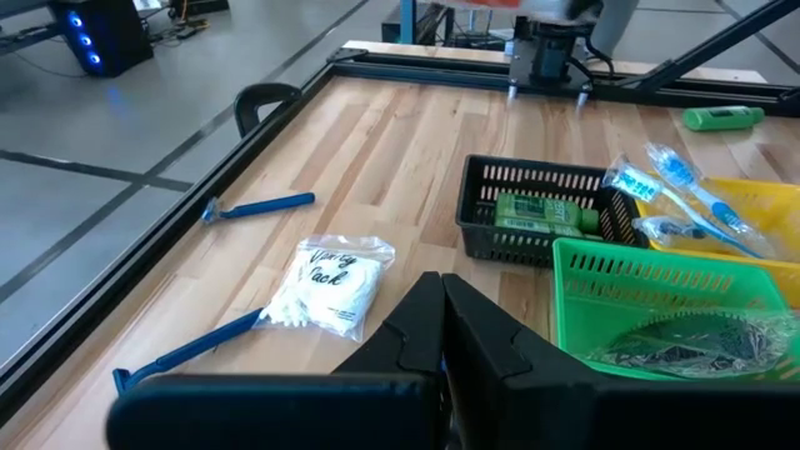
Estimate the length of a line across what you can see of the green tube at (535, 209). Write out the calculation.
Actual size ≈ 9.9 cm
Endpoints: (496, 203), (597, 220)
Size in pixels = √((597 - 496)² + (220 - 203)²) = 102 px
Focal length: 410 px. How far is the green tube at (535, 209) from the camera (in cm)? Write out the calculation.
Depth = focal length × actual size / size in pixels = 410 × 9.9 / 102 = 39.8 cm
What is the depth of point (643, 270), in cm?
31.9
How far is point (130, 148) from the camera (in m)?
2.207
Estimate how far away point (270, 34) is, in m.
3.639
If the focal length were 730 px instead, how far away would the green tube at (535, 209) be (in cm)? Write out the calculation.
Depth = focal length × actual size / size in pixels = 730 × 9.9 / 102 = 70.9 cm
